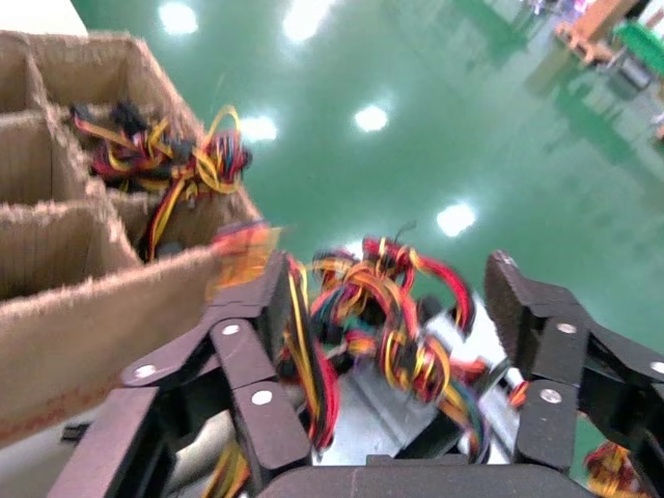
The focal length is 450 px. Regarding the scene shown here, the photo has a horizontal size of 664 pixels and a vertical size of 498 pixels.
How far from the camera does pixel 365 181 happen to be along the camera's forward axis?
6.883ft

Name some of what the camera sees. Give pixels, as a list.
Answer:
- silver power supply [371,416]

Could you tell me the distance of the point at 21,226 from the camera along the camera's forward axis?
33.8cm

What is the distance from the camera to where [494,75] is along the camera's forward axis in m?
3.53

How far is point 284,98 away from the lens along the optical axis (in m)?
2.21

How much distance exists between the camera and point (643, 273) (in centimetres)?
254.8

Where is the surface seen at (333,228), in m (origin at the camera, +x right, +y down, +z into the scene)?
(0.009, -0.081, 1.833)

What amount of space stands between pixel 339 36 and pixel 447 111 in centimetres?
81.8

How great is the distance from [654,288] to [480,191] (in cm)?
118.6

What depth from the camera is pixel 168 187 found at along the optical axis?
407mm

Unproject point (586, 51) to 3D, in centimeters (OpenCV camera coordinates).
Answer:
(274.9, -213.5, 471.6)

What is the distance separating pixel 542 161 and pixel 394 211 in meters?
1.46

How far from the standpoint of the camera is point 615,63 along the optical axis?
4754 mm

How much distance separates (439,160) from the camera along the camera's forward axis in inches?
97.04

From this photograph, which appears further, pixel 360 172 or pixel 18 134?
pixel 360 172

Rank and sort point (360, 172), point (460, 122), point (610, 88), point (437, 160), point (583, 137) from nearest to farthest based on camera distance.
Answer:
point (360, 172) → point (437, 160) → point (460, 122) → point (583, 137) → point (610, 88)

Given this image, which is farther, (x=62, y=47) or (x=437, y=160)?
(x=437, y=160)

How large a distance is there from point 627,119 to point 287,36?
11.507 ft
